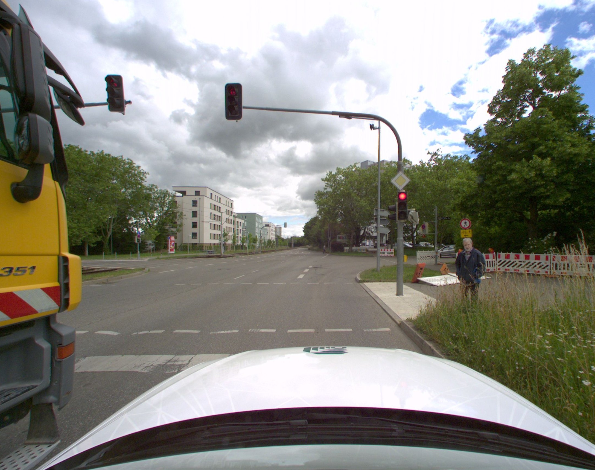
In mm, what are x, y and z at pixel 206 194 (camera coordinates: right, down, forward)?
(-24827, -10932, 76295)

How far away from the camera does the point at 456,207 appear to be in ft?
52.8

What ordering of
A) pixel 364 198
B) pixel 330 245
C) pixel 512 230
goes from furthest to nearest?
1. pixel 330 245
2. pixel 364 198
3. pixel 512 230

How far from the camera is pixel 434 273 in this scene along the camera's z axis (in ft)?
42.0

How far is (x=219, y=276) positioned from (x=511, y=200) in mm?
15892

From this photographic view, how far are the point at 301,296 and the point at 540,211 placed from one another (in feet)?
62.0

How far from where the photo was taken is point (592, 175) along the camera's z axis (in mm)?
11392

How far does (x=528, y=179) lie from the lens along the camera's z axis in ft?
37.2

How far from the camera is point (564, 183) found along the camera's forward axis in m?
11.9

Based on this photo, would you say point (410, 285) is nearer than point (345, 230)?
Yes

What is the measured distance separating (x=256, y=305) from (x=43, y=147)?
19.4ft

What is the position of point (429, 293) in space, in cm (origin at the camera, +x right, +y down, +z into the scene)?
(224, 98, 426)

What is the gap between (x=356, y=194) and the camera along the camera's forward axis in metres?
40.3

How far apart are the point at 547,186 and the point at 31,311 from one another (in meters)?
16.5

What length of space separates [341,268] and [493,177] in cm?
1018

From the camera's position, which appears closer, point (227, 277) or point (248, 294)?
point (248, 294)

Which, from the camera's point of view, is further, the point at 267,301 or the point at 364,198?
the point at 364,198

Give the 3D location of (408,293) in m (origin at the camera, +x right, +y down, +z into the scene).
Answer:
(3.45, 1.79, 7.84)

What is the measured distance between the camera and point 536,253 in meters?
12.7

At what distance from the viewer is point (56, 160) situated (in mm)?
1727

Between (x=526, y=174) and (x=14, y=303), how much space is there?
15.7 meters

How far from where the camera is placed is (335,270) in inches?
630

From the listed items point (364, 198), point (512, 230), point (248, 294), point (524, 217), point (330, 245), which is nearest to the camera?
point (248, 294)
